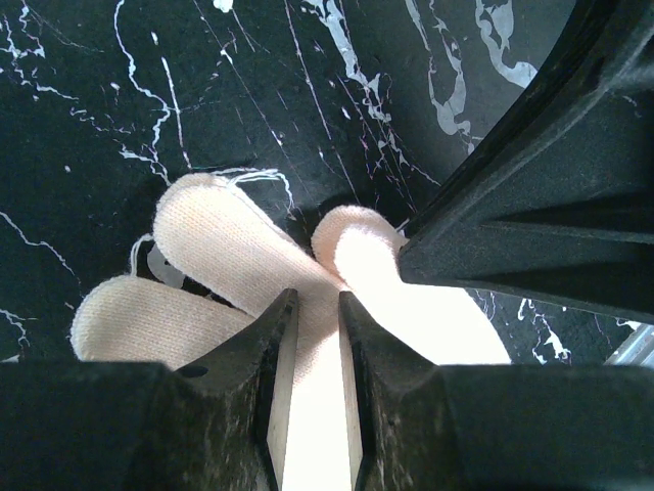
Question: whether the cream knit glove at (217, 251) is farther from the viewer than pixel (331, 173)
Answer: no

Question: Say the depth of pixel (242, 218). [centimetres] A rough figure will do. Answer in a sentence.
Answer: The range from the camera to pixel (242, 218) is 13 cm.

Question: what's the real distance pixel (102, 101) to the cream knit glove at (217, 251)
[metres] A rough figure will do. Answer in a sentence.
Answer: In the real scene, pixel (102, 101) and the cream knit glove at (217, 251) are separated by 0.06 m, point to point.

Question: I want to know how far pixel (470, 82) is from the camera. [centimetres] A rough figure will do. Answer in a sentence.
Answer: Seen from the camera, pixel (470, 82) lies at a depth of 18 cm.

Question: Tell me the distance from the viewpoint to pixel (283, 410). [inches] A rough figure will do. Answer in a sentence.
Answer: The distance from the camera to pixel (283, 410) is 4 in.

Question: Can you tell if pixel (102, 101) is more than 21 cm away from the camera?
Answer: no

